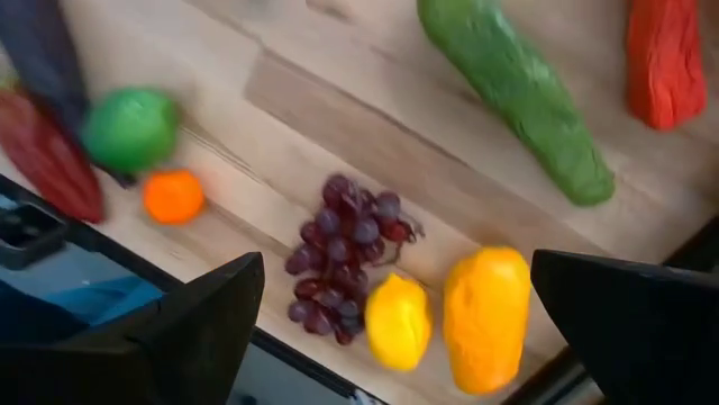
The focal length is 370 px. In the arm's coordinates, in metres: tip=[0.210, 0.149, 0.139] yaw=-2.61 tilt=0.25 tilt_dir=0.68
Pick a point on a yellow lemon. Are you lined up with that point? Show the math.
Yellow lemon: at (398, 315)
Going straight down, the gripper lands at: (438, 146)
Offset right in the picture ≈ -0.016 m
Offset up in the picture ≈ -0.109 m
Picture right, in the arm's axes = (cos(yaw), sin(yaw)) = (cos(-2.61), sin(-2.61)) = (-0.862, -0.507)
Picture up, in the arm's axes = (-sin(yaw), cos(yaw)) = (0.507, -0.862)
Move = offset right * picture right + offset up * picture up = -0.016 * (-0.862, -0.507) + (-0.109) * (0.507, -0.862) = (-0.041, 0.102) m
New position = tip + move = (0.210, 0.149) + (-0.041, 0.102) = (0.169, 0.251) m
Distance to move = sqrt((-0.041)^2 + 0.102^2) = 0.110 m
Lined up (within 0.02 m)? 0.110 >= 0.02, so no
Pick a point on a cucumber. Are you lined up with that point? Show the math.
Cucumber: at (508, 72)
Going straight down, the gripper lands at: (438, 146)
Offset right in the picture ≈ 0.035 m
Offset up in the picture ≈ 0.049 m
Picture right, in the arm's axes = (cos(yaw), sin(yaw)) = (cos(-2.61), sin(-2.61)) = (-0.862, -0.507)
Picture up, in the arm's axes = (-sin(yaw), cos(yaw)) = (0.507, -0.862)
Move = offset right * picture right + offset up * picture up = 0.035 * (-0.862, -0.507) + 0.049 * (0.507, -0.862) = (-0.005, -0.060) m
New position = tip + move = (0.210, 0.149) + (-0.005, -0.060) = (0.205, 0.089) m
Distance to move = sqrt((-0.005)^2 + (-0.060)^2) = 0.060 m
Lined up (within 0.02 m)? 0.060 >= 0.02, so no
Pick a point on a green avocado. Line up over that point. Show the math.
Green avocado: at (133, 122)
Going straight down, the gripper lands at: (438, 146)
Offset right in the picture ≈ -0.195 m
Offset up in the picture ≈ 0.017 m
Picture right, in the arm's axes = (cos(yaw), sin(yaw)) = (cos(-2.61), sin(-2.61)) = (-0.862, -0.507)
Picture up, in the arm's axes = (-sin(yaw), cos(yaw)) = (0.507, -0.862)
Move = offset right * picture right + offset up * picture up = -0.195 * (-0.862, -0.507) + 0.017 * (0.507, -0.862) = (0.177, 0.084) m
New position = tip + move = (0.210, 0.149) + (0.177, 0.084) = (0.387, 0.233) m
Distance to move = sqrt(0.177^2 + 0.084^2) = 0.196 m
Lined up to begin with (within 0.02 m)? 0.196 >= 0.02, so no
